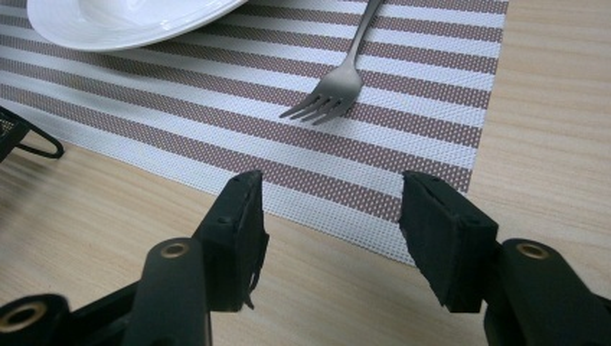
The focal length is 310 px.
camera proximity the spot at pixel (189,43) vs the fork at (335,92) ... The fork at (335,92)
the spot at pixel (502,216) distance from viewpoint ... 126 mm
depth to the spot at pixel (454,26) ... 177 mm
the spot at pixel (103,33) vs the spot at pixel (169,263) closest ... The spot at pixel (169,263)
